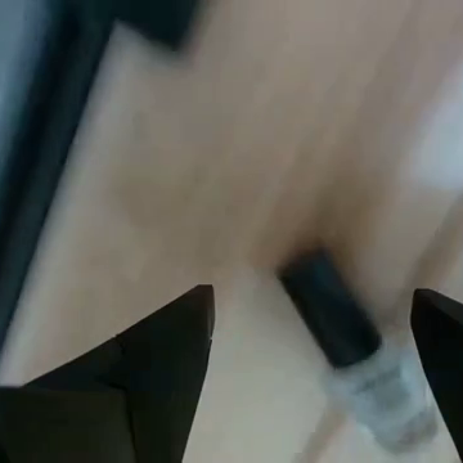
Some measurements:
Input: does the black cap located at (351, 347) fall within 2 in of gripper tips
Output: Yep.
